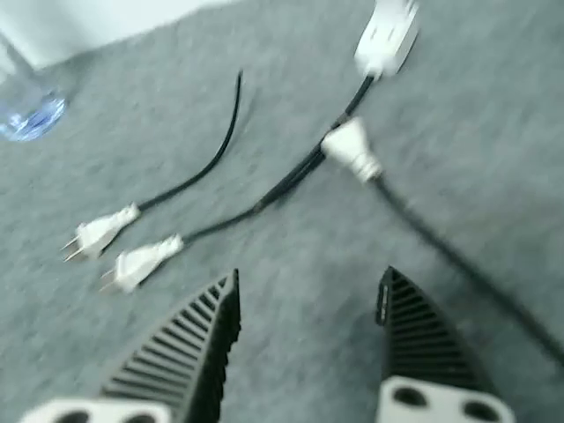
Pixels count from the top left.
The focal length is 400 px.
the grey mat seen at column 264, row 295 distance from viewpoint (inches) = 8
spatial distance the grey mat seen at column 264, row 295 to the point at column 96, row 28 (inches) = 14
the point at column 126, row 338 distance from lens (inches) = 8
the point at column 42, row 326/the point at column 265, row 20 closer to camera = point at column 42, row 326
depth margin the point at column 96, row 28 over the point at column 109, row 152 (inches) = 4
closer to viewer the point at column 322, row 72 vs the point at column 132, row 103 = point at column 322, row 72
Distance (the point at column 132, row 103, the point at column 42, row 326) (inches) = 7
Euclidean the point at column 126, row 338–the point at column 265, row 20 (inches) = 11
